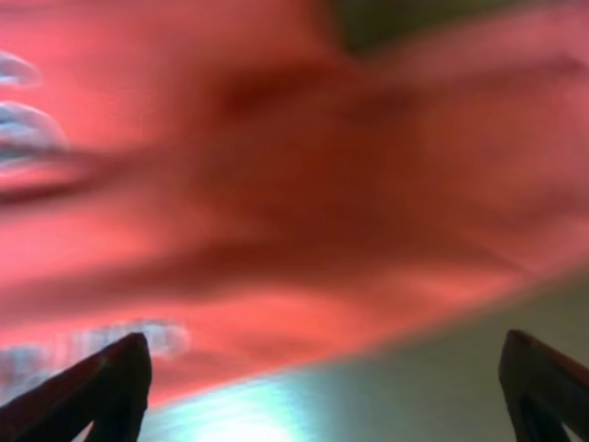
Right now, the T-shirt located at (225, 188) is 10.0 centimeters from the gripper tips.
